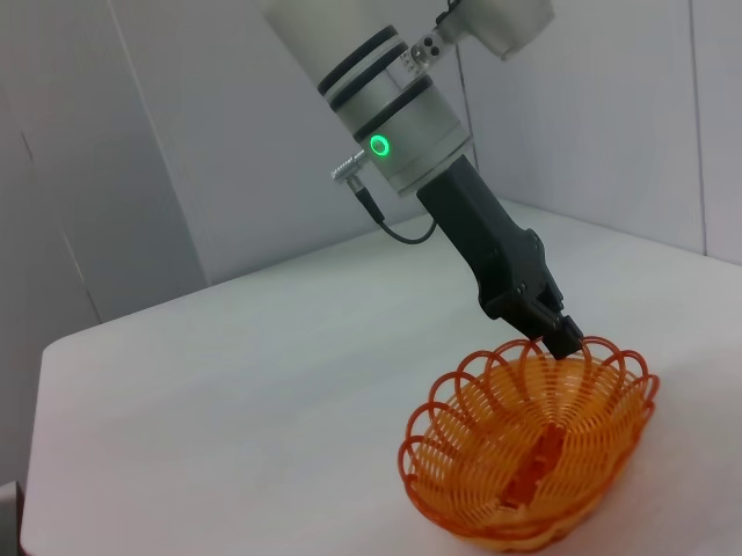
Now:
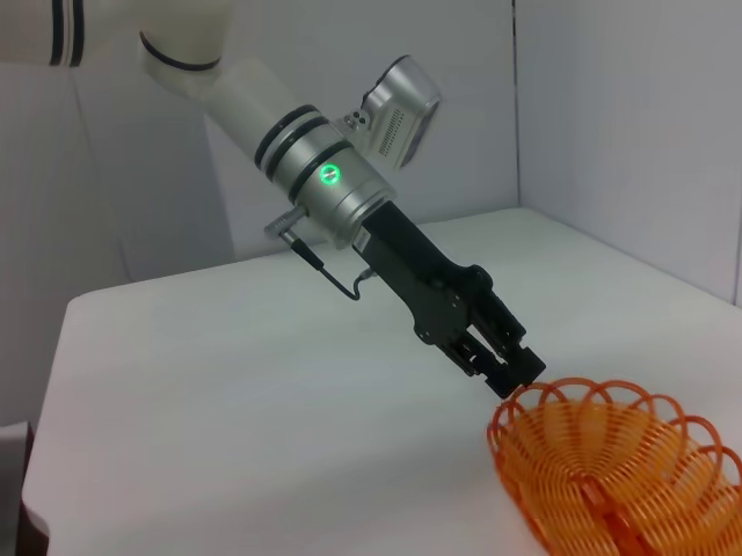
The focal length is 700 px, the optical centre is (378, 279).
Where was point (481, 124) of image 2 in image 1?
hidden
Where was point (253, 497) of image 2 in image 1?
[261, 510]
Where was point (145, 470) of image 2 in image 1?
[147, 501]
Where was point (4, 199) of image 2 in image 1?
out of view
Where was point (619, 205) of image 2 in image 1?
[582, 180]
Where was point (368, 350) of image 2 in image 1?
[356, 352]
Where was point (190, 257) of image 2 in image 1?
[162, 292]
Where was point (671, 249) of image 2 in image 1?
[639, 215]
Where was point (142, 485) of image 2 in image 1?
[145, 516]
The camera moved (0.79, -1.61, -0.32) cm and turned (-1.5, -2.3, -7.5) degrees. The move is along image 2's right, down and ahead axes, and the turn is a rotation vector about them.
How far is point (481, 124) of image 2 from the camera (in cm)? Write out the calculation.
Match in image 1: hidden, so can't triangulate
Depth by eye ≈ 94.8 cm
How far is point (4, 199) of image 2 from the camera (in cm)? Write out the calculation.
Match in image 1: out of view, so can't triangulate
Depth by eye ≈ 110.4 cm
